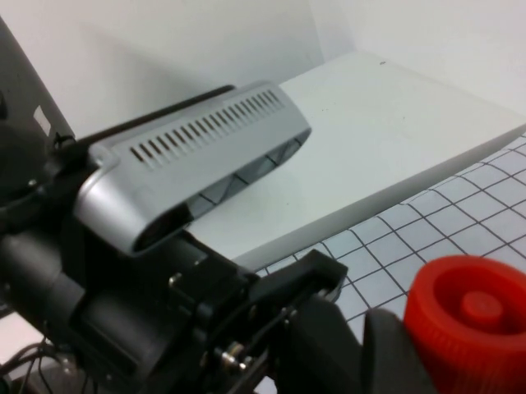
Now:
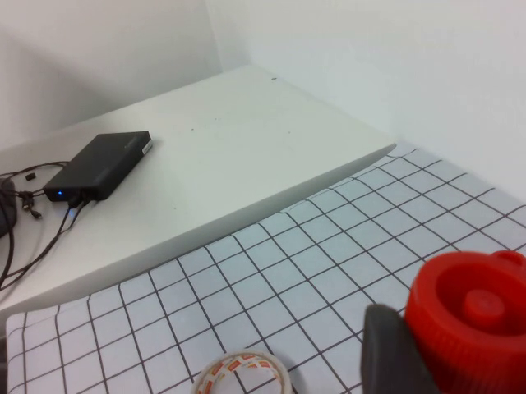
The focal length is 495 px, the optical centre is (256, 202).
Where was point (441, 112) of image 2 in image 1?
out of view
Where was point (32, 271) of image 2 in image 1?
hidden
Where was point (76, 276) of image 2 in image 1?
hidden
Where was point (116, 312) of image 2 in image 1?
hidden
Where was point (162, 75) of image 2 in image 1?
[264, 71]
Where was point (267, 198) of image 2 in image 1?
[384, 190]
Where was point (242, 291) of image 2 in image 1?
[364, 290]
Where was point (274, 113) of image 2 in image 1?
[384, 100]
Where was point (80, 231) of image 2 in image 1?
[196, 229]
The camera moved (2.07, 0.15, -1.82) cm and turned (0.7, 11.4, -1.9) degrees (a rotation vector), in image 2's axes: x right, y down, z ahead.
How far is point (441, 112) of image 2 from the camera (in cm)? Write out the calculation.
Same point in image 1: out of view, so can't triangulate
Estimated depth ≈ 59.9 cm
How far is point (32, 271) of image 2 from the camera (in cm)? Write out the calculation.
Same point in image 1: hidden, so can't triangulate
Estimated depth ≈ 66.2 cm
